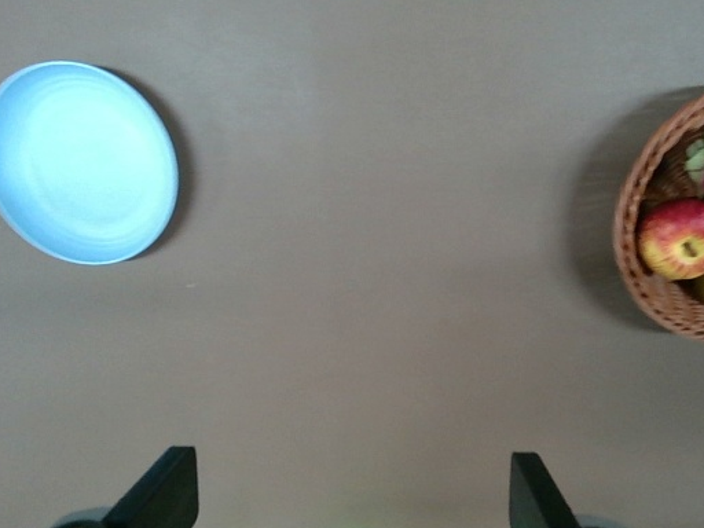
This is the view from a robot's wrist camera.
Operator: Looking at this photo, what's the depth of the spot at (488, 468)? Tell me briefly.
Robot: It's roughly 61.5 centimeters from the lens.
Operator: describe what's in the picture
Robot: A gray surface seen from above with a light blue plate on the left, a woven basket holding an apple partly in view on the right, and two dark gripper fingers at the bottom edge.
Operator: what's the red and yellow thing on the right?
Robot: an apple
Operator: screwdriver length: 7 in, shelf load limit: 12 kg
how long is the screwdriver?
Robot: 7 in
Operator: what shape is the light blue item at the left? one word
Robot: round
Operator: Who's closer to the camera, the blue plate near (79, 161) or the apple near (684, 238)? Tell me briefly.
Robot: The apple is in front.
